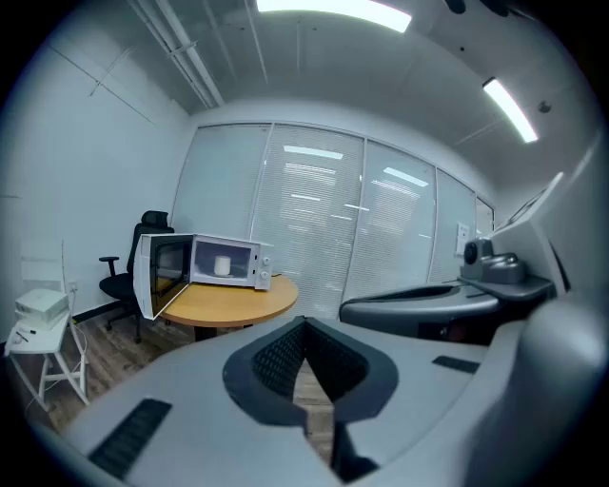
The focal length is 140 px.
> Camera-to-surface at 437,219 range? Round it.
About 150 cm
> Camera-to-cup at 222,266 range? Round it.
About 70 cm
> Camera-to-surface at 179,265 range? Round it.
About 51 cm
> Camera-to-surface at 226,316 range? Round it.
About 45 cm
